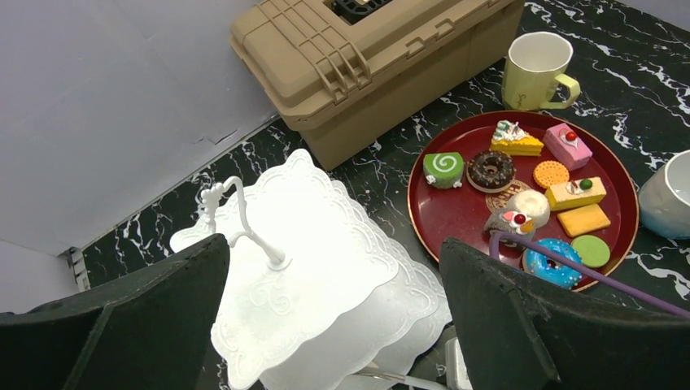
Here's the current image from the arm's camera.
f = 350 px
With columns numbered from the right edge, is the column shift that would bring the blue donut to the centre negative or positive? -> Positive.
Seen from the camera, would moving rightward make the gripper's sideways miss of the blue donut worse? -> No.
